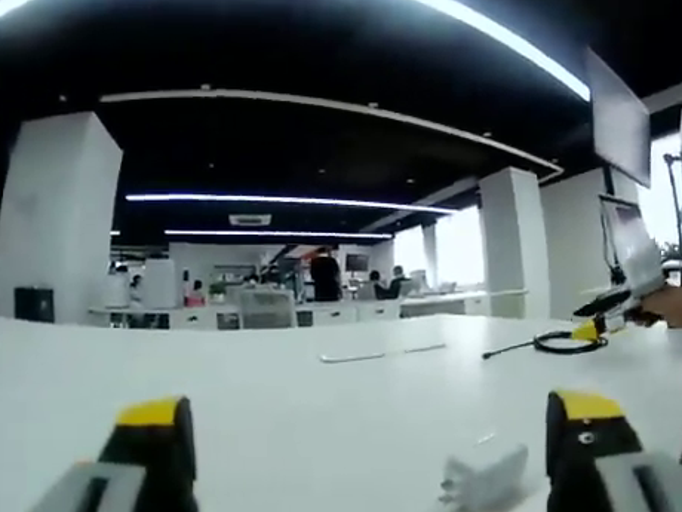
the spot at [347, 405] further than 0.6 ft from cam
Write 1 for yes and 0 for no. 1
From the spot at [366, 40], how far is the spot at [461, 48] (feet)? 2.9 ft.
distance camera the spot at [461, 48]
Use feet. 7.4 ft.
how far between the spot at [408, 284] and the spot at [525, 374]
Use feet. 16.4 ft.
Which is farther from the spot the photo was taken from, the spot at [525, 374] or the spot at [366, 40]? The spot at [366, 40].
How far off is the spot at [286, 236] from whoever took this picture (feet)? 20.4 ft.
